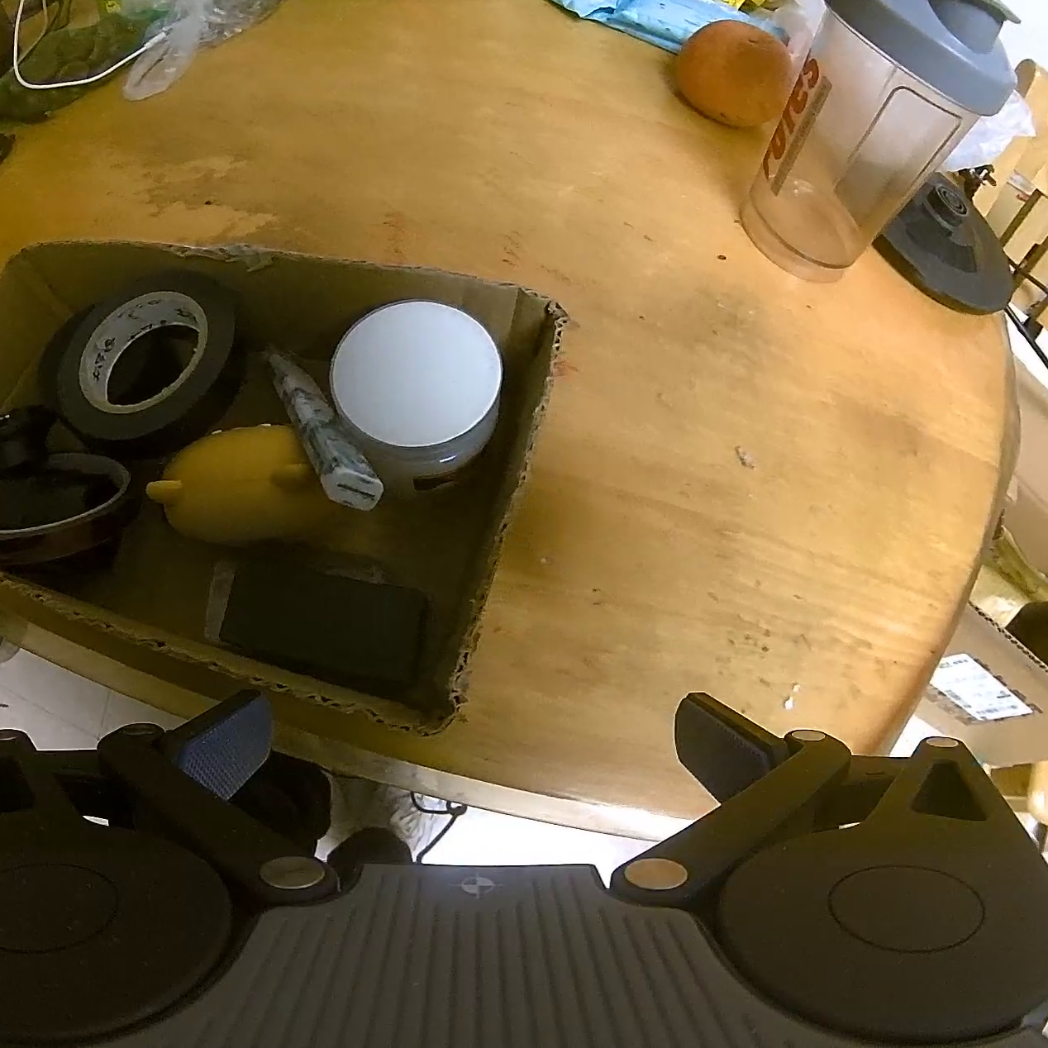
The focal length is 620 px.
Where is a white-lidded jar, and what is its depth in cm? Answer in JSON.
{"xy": [416, 370], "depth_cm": 18.6}
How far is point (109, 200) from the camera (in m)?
0.287
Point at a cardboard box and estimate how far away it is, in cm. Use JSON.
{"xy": [440, 542], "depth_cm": 23.6}
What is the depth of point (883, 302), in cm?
28.6
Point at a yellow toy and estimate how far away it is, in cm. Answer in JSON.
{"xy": [242, 486], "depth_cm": 18.9}
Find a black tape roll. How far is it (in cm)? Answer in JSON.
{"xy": [100, 367], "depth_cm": 19.4}
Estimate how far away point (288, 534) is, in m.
0.201
